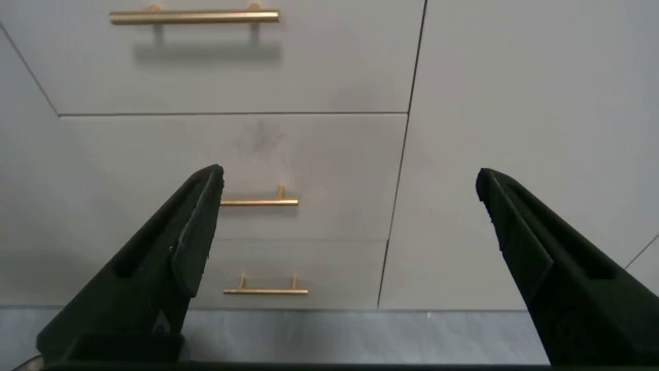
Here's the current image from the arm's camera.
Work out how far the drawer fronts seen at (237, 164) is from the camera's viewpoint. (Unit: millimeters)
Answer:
Estimated at 451 mm.
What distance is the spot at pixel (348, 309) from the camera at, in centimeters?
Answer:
It's roughly 75.6 cm from the lens.
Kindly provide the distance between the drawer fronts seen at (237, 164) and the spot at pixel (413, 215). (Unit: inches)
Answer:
Looks like 11.1 in.
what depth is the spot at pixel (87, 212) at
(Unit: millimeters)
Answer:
Roughly 515 mm from the viewpoint.
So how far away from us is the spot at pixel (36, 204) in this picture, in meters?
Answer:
0.502 m or so.
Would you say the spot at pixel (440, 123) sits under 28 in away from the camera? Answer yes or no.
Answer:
yes
